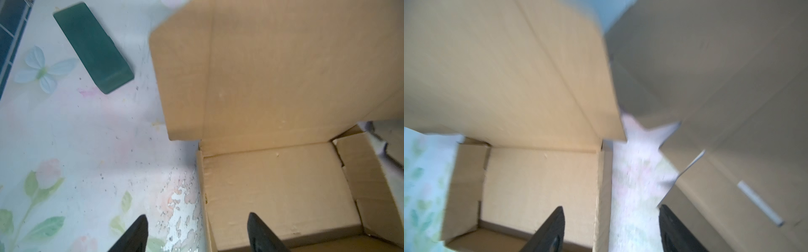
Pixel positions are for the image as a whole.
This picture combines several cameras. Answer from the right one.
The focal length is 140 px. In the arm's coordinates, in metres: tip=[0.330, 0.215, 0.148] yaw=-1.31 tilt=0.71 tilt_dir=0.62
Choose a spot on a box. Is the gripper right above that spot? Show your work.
Box: pixel (539, 181)
Spot straight below the gripper: (633, 183)
Offset right in the image: about -0.175 m
Offset up in the image: about -0.002 m
Image right, in the arm's axes = (cos(yaw), sin(yaw)) = (cos(-1.31), sin(-1.31)) = (0.258, -0.966)
Image up, in the arm's axes = (-sin(yaw), cos(yaw)) = (0.966, 0.258)
Move = offset right * image right + offset up * image up = -0.175 * (0.258, -0.966) + (-0.002) * (0.966, 0.258) = (-0.047, 0.169) m
New position = tip + move = (0.330, 0.215) + (-0.047, 0.169) = (0.283, 0.384) m
Length of the move = sqrt((-0.047)^2 + 0.169^2) = 0.175 m
Lined up (within 0.02 m)? 0.175 >= 0.02, so no
